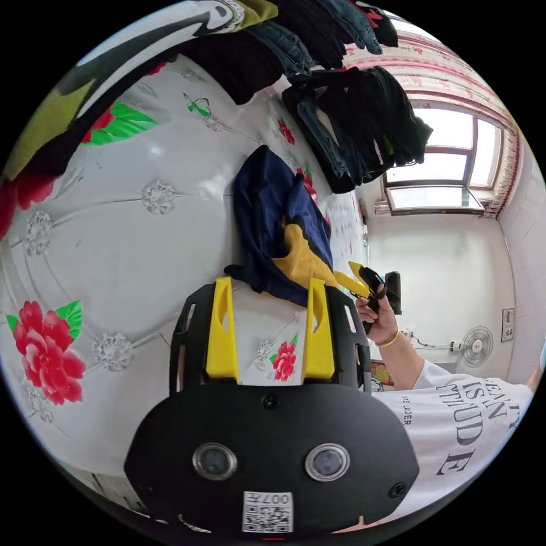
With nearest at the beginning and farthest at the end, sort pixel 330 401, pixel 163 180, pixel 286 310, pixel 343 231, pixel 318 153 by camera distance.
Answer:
1. pixel 330 401
2. pixel 163 180
3. pixel 286 310
4. pixel 318 153
5. pixel 343 231

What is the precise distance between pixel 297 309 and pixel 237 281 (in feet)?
0.621

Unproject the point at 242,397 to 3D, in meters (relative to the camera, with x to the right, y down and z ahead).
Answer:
(-0.011, 0.043, 0.046)

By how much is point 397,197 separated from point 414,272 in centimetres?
124.5

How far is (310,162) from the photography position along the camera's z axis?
19.60 inches

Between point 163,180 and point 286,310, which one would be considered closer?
point 163,180

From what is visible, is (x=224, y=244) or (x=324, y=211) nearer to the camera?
(x=224, y=244)

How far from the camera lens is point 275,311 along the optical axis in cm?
29.3

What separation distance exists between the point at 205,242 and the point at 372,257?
2.897 meters

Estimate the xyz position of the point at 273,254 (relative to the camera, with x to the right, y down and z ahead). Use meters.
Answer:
(-0.002, -0.032, 0.236)

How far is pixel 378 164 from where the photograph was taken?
478 mm

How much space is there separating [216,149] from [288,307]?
31.6cm

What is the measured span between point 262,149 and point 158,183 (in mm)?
203

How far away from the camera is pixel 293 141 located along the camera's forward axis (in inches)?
15.88

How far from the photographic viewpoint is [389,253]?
7.494 feet

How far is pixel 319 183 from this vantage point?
560 millimetres

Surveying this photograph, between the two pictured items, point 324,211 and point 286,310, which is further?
point 324,211

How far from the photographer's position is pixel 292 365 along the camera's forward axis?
13.21 inches

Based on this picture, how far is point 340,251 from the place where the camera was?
75.4 centimetres

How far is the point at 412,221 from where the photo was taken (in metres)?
2.018

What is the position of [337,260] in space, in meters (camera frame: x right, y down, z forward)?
(0.283, -0.070, 0.683)

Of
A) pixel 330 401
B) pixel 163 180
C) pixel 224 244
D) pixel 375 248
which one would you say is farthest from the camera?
pixel 375 248

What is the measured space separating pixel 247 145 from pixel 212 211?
16.8cm
